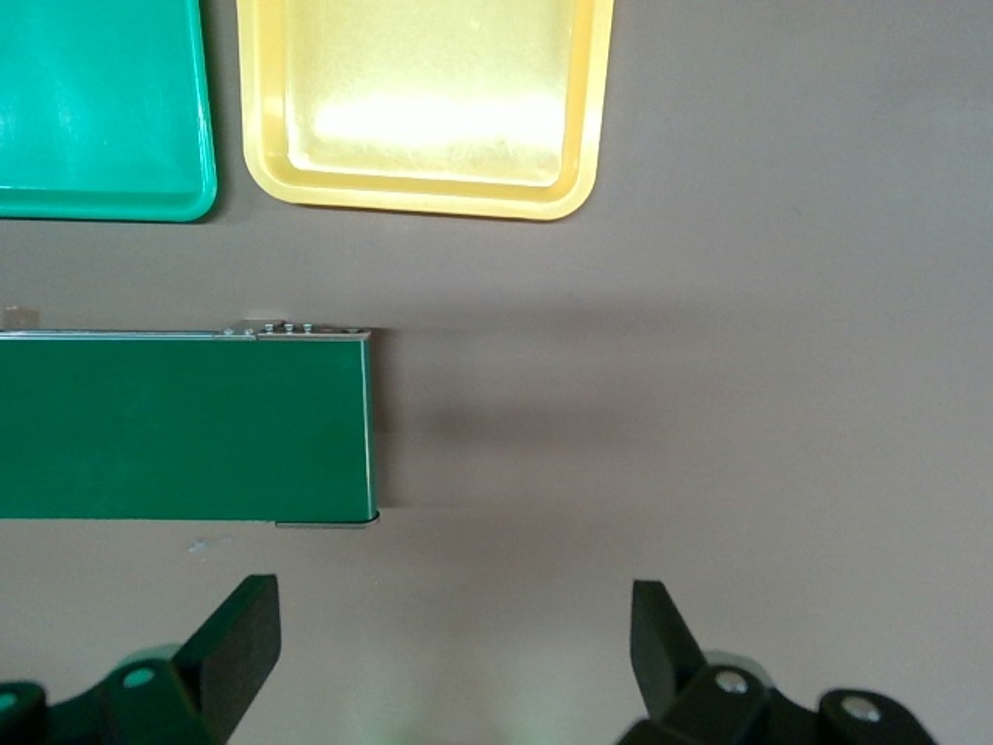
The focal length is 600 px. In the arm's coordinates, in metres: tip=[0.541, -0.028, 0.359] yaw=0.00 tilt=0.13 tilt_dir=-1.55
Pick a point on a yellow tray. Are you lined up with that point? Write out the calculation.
Yellow tray: pixel (456, 107)
Going straight down, the gripper lands at: (482, 343)
Gap right in the picture: about -0.016 m
Gap up in the picture: about 0.187 m
Picture right, in the arm's axes = (cos(yaw), sin(yaw)) = (cos(0.00), sin(0.00)) = (1.000, 0.000)
Picture up, in the arm's axes = (-sin(yaw), cos(yaw)) = (0.000, 1.000)
Move = gap right * picture right + gap up * picture up = -0.016 * (1.000, 0.000) + 0.187 * (0.000, 1.000) = (-0.016, 0.187) m
New position = tip + move = (0.541, -0.028) + (-0.016, 0.187) = (0.525, 0.159) m
Length of the move = sqrt((-0.016)^2 + 0.187^2) = 0.188 m
Lined up (within 0.02 m)? 0.188 >= 0.02, so no
